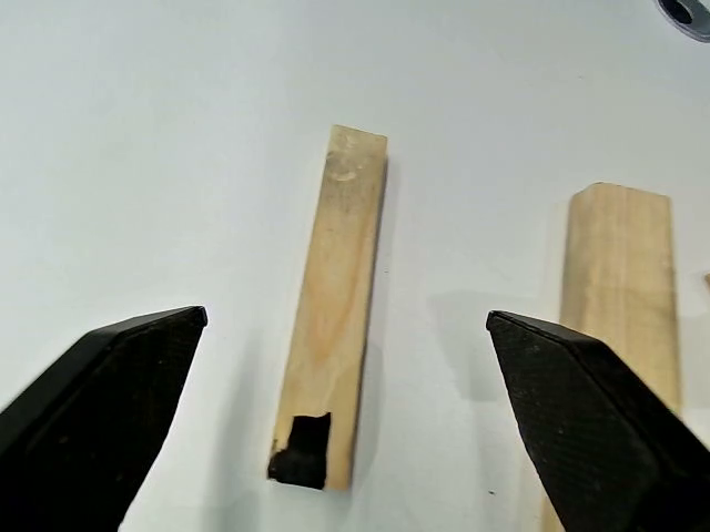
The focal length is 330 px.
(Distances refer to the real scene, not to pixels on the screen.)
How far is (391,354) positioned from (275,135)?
0.394 ft

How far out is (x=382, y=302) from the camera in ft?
0.48

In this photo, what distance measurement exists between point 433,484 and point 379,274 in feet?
0.28

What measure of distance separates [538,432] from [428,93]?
177 millimetres

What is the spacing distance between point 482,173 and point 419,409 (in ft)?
0.39

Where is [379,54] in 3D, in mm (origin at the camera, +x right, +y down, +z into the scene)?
(14, -133, 190)

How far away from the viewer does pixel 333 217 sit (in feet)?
0.47

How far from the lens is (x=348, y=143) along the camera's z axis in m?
0.16

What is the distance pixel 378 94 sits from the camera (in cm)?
18.1

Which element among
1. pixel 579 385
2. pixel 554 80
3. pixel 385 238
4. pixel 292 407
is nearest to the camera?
pixel 579 385

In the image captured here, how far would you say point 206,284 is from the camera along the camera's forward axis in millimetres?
143

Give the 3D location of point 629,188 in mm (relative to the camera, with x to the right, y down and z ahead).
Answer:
(126, -47, 154)

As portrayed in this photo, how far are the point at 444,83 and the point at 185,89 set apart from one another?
13.8 centimetres

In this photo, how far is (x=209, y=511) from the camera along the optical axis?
115mm

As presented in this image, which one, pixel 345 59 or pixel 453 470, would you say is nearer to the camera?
pixel 453 470

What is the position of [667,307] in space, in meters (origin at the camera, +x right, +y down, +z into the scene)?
(0.127, 0.007, 0.137)

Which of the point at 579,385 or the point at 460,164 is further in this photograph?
the point at 460,164

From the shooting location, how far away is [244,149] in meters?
0.16

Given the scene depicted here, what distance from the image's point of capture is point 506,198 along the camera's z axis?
6.61 inches

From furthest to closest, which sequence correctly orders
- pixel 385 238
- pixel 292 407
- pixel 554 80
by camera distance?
pixel 554 80, pixel 385 238, pixel 292 407

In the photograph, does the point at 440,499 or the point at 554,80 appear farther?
the point at 554,80

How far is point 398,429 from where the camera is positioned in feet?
0.43

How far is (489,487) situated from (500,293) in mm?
79
